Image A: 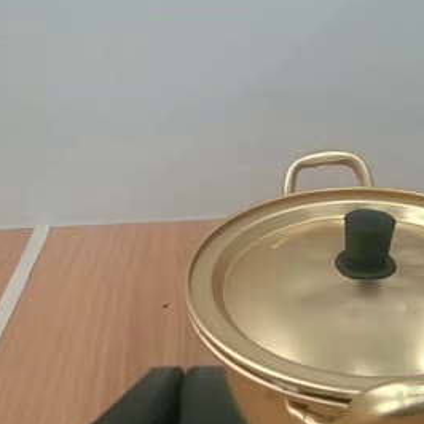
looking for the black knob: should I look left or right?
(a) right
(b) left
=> a
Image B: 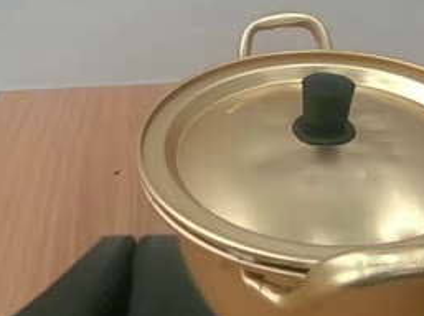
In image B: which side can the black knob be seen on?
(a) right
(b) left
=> a
